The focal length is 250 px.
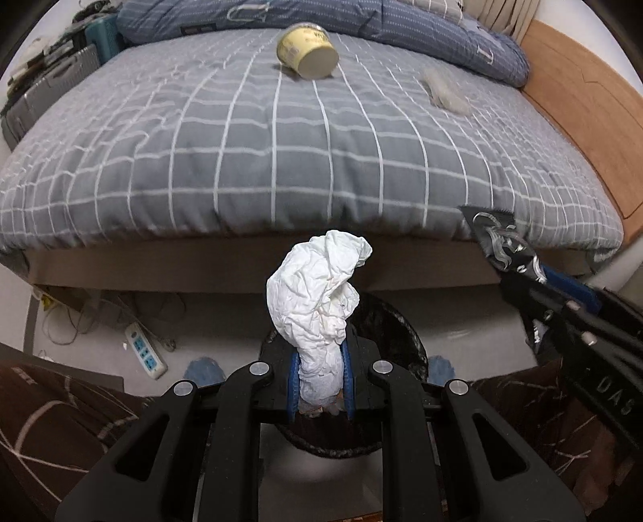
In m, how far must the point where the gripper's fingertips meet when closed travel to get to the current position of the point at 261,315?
0.54

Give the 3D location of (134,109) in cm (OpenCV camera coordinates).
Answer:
(-24.2, -20.3, 20.6)

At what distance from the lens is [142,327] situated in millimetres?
556

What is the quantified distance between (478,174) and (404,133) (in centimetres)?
9.7

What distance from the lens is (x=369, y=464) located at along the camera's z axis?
1.593 ft

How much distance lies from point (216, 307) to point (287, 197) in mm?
531

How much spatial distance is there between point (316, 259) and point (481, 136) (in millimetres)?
352

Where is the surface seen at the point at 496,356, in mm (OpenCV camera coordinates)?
(616, 322, 654)

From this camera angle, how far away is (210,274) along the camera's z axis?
12.98 inches

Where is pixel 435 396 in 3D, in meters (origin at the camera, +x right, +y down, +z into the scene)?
(0.039, 0.044, 0.068)

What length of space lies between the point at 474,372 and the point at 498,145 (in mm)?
672

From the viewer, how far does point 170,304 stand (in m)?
0.61

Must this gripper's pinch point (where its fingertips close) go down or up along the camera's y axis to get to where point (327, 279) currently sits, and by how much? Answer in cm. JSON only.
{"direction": "up", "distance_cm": 2.9}

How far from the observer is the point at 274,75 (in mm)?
274

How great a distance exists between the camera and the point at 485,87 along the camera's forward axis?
58.7 centimetres

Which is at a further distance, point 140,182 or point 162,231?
point 162,231

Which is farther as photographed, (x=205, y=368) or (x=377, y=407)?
(x=205, y=368)

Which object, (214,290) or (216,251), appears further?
(214,290)

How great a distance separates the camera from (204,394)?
0.07m

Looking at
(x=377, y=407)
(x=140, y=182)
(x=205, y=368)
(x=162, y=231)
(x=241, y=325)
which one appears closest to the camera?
(x=377, y=407)

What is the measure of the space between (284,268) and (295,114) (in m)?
0.18

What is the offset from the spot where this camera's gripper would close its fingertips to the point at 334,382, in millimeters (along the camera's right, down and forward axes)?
(6, 11, -43)

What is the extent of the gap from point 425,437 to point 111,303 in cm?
85.5

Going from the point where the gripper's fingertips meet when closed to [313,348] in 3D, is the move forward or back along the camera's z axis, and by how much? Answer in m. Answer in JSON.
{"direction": "back", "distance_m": 0.043}

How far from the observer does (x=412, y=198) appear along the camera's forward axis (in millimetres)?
213

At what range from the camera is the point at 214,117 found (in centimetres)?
19.2

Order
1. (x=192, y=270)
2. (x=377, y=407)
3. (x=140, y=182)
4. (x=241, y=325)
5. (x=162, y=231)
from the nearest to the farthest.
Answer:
(x=377, y=407), (x=140, y=182), (x=162, y=231), (x=192, y=270), (x=241, y=325)
